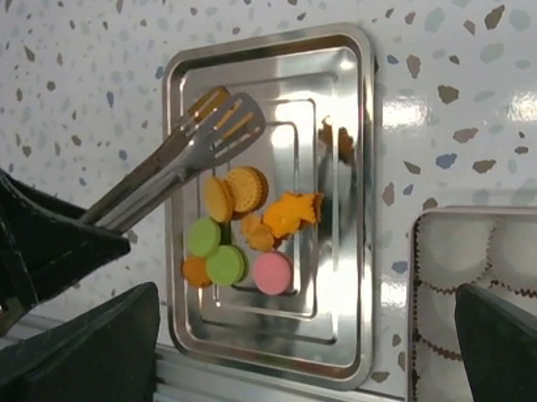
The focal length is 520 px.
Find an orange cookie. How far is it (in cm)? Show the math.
Pixel: (217, 192)
Edge pixels: (216, 177), (221, 223)
Span in the image = sqrt((221 - 216)**2 + (223 - 177)**2) = 46 px
Real span ~ 4.8 cm
Depth = focal length * real span / span in the image = 520 * 4.8 / 46 = 54.3 cm
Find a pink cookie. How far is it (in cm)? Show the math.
Pixel: (272, 266)
Edge pixels: (272, 252), (272, 294)
Span in the image = 294 - 252 = 42 px
Real span ~ 4.3 cm
Depth = focal length * real span / span in the image = 520 * 4.3 / 42 = 53.2 cm
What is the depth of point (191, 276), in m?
0.58
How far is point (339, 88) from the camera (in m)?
0.48
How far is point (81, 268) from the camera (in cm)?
36.2
